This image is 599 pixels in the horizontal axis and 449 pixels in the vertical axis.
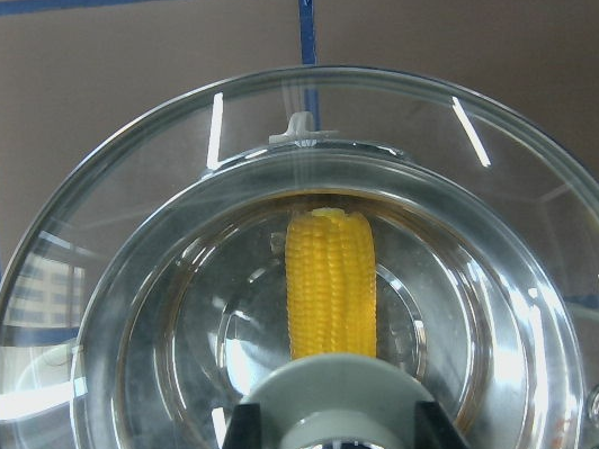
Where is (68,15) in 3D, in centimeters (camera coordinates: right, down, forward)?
(-16.4, -14.8, 37.1)

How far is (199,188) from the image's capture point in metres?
0.22

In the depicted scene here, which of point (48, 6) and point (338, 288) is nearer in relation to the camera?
point (338, 288)

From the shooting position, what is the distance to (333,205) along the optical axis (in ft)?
0.88

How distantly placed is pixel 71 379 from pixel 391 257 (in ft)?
0.56

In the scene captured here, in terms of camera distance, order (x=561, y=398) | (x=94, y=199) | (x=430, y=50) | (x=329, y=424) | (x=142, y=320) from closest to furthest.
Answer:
(x=329, y=424) < (x=94, y=199) < (x=561, y=398) < (x=142, y=320) < (x=430, y=50)

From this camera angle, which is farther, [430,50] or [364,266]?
[430,50]

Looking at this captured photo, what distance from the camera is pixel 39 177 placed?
37.7cm

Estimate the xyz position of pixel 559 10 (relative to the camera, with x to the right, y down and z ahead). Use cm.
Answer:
(17.8, -14.7, 35.8)

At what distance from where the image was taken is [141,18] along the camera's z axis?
0.37 m

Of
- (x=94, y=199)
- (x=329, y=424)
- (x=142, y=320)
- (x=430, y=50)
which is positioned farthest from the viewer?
(x=430, y=50)

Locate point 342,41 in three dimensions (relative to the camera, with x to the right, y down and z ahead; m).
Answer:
(0.030, -0.128, 0.365)

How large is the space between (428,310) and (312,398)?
0.487ft

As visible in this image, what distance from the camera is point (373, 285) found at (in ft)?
0.93

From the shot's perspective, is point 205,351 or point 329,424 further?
point 205,351

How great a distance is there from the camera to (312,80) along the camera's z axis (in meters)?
0.19

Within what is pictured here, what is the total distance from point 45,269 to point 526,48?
0.33m

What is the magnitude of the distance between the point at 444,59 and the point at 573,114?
98 millimetres

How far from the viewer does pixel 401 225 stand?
0.27m

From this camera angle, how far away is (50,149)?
0.38 metres

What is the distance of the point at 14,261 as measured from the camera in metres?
0.18

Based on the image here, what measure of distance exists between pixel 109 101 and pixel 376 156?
0.23 metres

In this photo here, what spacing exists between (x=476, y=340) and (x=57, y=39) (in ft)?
1.12
